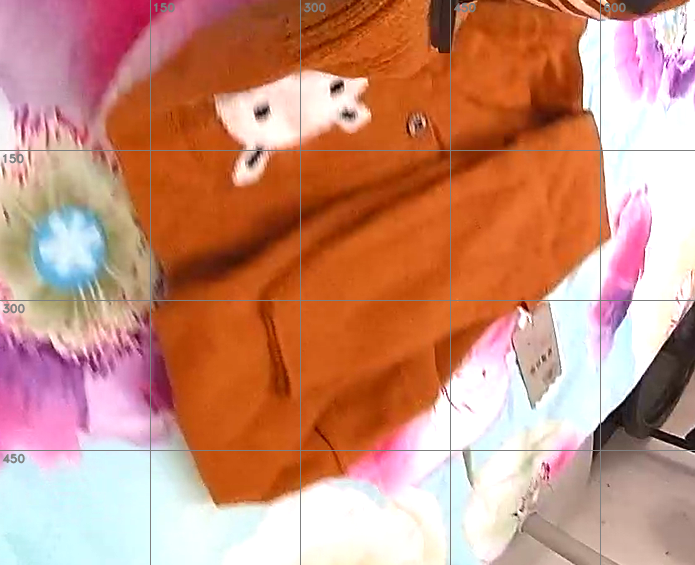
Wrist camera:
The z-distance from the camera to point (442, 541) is 365 mm.
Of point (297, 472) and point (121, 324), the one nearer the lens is point (121, 324).
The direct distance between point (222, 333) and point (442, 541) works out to 271 mm.
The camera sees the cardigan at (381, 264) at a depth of 253 mm.
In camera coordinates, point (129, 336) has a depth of 210 mm.
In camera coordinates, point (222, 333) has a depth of 207 mm.
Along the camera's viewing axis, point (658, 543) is 664 mm out.
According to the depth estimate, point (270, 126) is 209 mm from the camera.
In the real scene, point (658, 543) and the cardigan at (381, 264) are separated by 785 mm, point to point.
